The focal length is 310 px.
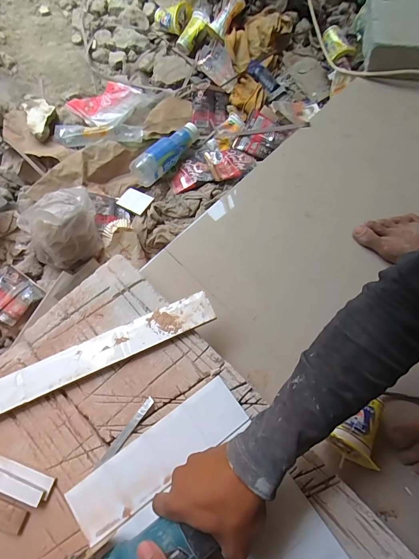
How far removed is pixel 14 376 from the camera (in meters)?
0.455

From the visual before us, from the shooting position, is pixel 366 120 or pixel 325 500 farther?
pixel 366 120

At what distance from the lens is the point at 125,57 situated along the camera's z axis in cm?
78.6

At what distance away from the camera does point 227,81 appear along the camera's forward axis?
2.478 ft

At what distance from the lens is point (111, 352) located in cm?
46.0

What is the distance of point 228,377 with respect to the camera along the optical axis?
1.492ft

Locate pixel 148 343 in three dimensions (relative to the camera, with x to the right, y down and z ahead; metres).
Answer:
(-0.090, 0.095, 0.463)

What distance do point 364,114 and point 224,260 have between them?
0.447 m

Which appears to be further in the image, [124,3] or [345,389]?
[124,3]

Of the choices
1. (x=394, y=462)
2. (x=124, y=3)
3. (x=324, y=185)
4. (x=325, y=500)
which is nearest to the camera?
(x=325, y=500)

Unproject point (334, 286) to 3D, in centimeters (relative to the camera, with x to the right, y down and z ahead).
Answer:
(22.2, 1.3, 55.4)

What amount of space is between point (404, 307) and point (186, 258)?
0.378 m

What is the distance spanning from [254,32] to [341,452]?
912 millimetres

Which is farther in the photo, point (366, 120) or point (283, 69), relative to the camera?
point (283, 69)

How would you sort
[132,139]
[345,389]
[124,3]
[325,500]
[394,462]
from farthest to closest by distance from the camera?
[124,3]
[132,139]
[394,462]
[325,500]
[345,389]

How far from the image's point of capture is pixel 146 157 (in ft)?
2.125

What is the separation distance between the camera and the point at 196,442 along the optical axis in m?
0.421

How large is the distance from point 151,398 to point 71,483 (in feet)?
0.479

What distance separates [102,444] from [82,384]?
0.286 ft

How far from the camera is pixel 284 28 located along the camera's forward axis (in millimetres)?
789

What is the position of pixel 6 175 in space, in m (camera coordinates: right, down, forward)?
(-0.433, -0.222, 0.665)

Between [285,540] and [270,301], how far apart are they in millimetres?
333

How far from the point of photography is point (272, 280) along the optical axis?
0.575m
